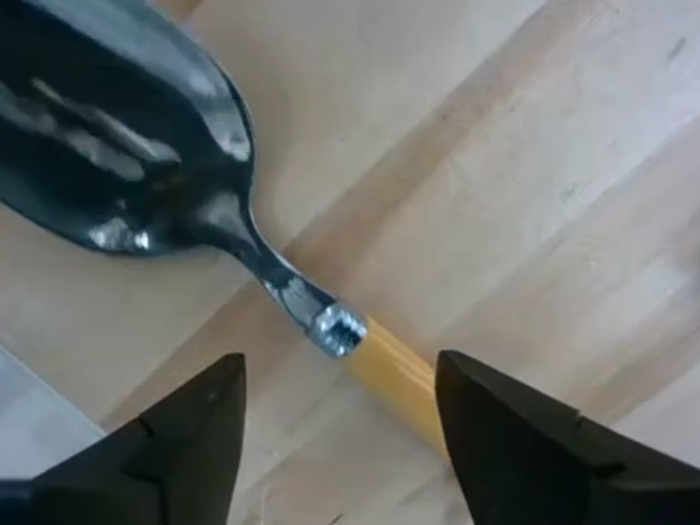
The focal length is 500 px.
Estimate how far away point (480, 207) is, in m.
0.112
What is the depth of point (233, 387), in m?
0.090
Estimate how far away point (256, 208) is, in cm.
10.2
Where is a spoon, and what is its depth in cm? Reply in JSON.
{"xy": [107, 156], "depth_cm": 8.1}
